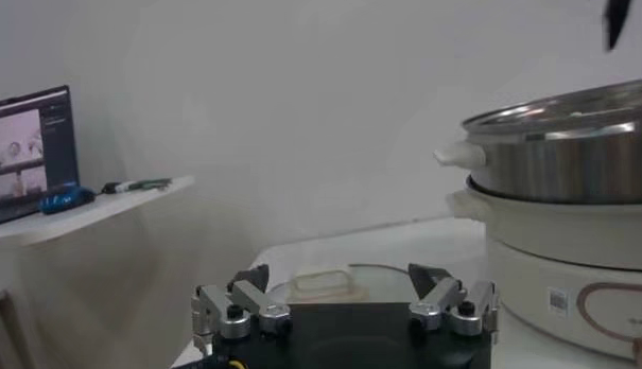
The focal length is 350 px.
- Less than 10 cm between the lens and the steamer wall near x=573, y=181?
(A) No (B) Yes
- (A) No
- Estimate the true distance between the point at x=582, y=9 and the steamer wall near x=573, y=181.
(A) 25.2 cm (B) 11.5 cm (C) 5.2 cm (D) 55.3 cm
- (D) 55.3 cm
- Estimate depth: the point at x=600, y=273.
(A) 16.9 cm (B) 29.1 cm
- (B) 29.1 cm
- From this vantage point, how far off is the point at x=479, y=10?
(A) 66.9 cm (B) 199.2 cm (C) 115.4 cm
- (A) 66.9 cm
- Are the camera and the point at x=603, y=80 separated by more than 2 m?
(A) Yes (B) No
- (B) No
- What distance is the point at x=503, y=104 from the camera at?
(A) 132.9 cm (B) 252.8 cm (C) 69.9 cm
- (C) 69.9 cm
